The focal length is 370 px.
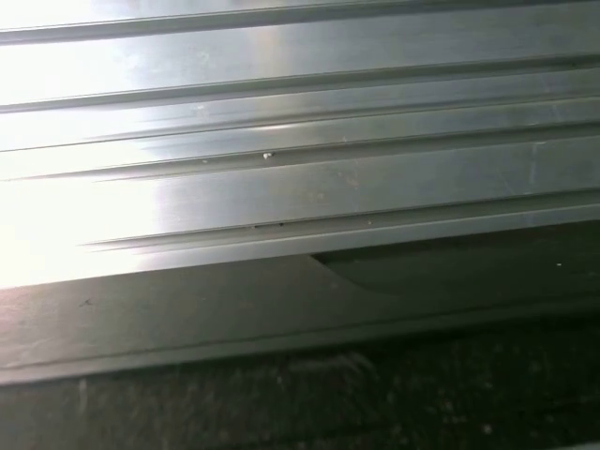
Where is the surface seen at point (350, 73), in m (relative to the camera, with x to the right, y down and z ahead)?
(0.028, -0.089, 0.210)

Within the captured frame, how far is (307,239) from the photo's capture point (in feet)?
0.713

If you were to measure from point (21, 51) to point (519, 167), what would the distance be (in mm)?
290

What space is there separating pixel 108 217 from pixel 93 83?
0.074m

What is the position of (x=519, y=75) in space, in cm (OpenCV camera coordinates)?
(12.9, -9.0, 21.5)

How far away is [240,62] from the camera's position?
20.7 centimetres

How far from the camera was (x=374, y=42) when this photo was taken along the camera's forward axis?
8.32 inches

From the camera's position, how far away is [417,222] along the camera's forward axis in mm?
221

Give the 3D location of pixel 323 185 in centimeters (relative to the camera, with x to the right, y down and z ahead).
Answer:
(1.4, -2.5, 21.3)

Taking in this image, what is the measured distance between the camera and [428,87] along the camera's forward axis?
21.2cm

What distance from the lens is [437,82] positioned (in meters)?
0.212

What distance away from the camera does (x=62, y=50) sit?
201 millimetres

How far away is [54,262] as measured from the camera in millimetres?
217

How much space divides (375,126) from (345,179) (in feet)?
0.113

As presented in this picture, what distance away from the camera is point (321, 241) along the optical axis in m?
0.218

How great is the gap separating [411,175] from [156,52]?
0.160 m

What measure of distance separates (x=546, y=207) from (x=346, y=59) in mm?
149

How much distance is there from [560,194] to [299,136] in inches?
6.36
